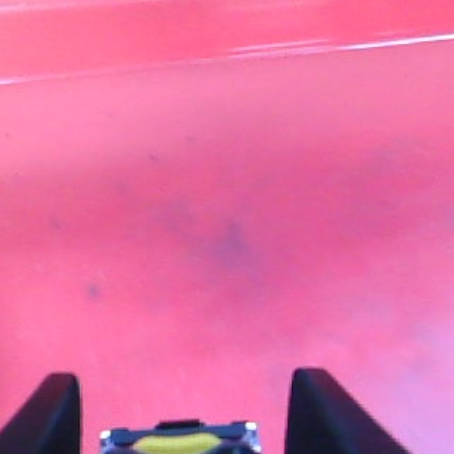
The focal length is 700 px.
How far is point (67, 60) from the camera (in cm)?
24.0
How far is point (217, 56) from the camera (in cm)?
25.4
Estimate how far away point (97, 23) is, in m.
0.23
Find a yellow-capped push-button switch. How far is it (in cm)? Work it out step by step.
Location: (185, 446)
Edges: (135, 449), (218, 445)
Size in the image = √((218 − 135)² + (449 − 445)²) = 83 px
Physical size ≈ 1.3 cm
Depth = focal length × physical size ÷ size in the image = 700 × 1.3 ÷ 83 = 11.0 cm
